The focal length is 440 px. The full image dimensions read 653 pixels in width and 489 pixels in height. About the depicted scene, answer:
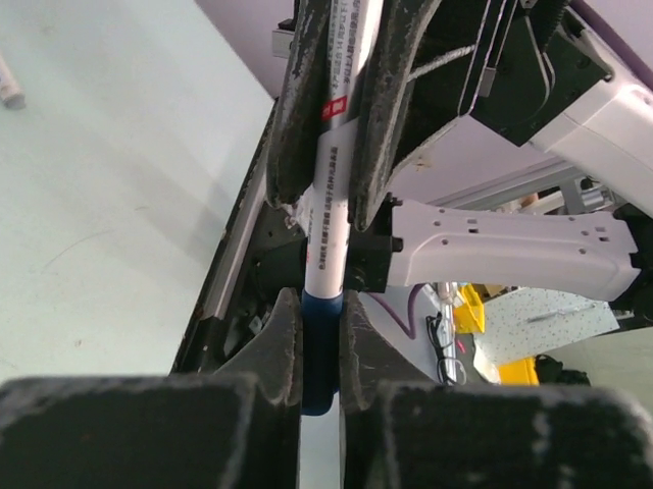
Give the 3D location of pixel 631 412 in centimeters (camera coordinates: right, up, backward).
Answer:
(2.3, -1.3, -3.3)

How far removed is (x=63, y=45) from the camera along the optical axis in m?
0.337

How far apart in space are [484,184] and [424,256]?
424 mm

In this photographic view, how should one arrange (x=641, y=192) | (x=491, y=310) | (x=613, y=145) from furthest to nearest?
(x=491, y=310) > (x=641, y=192) > (x=613, y=145)

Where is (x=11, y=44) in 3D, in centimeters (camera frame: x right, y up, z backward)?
(-21.8, 13.9, -30.3)

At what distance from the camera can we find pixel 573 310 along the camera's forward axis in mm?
3566

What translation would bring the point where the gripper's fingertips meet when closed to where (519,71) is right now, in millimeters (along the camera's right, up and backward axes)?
(92, 99, -55)

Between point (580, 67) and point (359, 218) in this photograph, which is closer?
point (359, 218)

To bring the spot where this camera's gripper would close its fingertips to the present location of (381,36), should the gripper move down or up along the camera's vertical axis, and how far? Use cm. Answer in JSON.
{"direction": "up", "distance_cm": 6.1}

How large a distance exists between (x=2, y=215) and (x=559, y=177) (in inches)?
26.84

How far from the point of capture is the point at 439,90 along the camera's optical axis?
0.454 ft

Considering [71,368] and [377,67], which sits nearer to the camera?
[377,67]

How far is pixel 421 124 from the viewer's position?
0.135 meters

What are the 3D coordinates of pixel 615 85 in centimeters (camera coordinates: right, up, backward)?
(15.1, 8.4, -22.6)

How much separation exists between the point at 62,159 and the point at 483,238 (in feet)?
1.050

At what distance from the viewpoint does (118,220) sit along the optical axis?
13.10 inches

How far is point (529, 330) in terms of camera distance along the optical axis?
3782 mm

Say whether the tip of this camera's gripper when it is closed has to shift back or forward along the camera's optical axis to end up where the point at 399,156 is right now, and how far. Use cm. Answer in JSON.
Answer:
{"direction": "back", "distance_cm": 2.6}

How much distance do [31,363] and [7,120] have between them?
157 millimetres

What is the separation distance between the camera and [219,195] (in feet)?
1.443

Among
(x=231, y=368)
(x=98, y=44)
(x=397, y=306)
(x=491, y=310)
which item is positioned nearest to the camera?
(x=231, y=368)

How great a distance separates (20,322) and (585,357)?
14.670ft

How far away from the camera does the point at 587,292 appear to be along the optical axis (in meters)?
0.357

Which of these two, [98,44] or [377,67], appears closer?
[377,67]

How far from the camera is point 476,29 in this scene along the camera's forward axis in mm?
126

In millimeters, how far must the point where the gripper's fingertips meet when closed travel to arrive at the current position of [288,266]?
258
